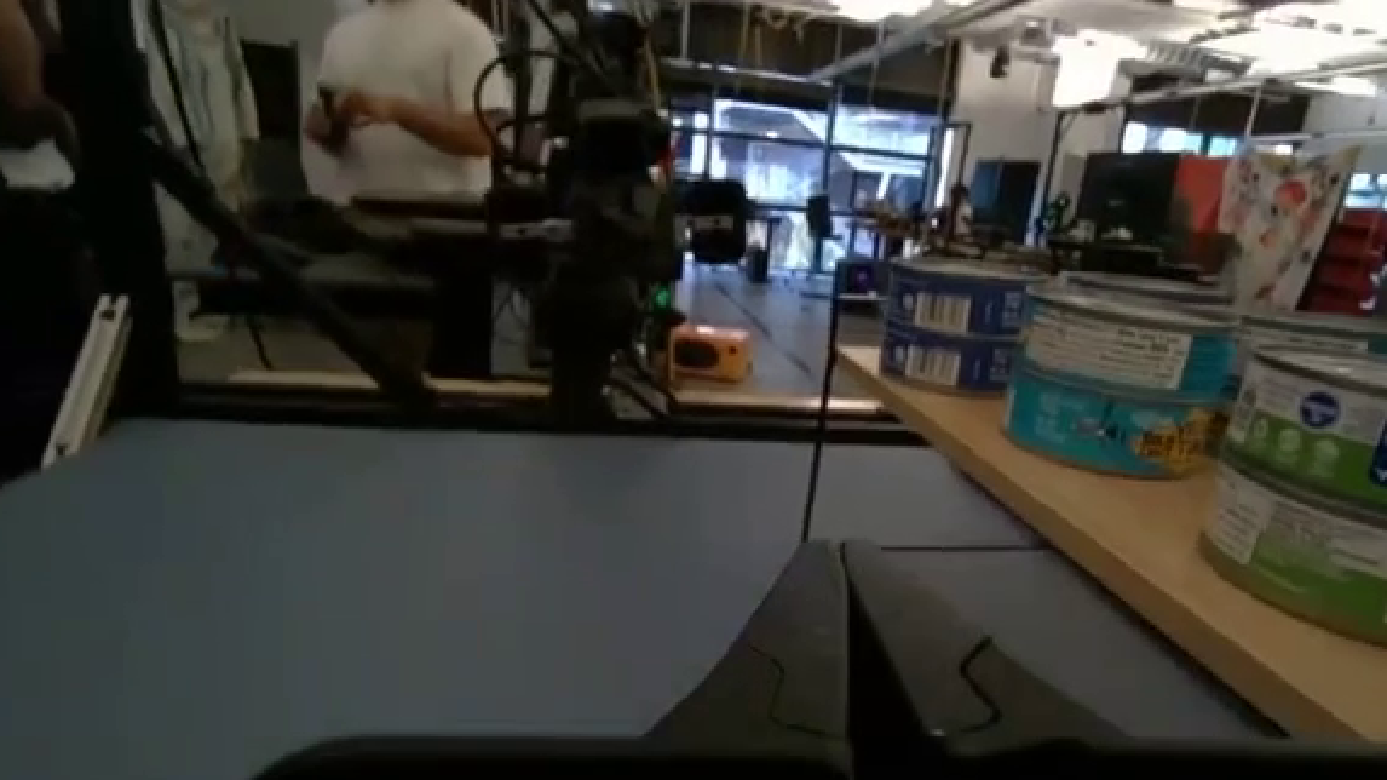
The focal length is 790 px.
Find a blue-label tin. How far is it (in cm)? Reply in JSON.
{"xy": [1126, 434], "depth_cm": 30.8}
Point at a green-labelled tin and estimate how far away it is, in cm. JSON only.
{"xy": [1347, 568], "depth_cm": 20.0}
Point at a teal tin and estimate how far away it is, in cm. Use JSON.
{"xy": [1112, 342], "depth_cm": 30.2}
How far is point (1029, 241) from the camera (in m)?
5.097
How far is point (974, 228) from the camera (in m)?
5.128
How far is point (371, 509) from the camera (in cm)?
54.8
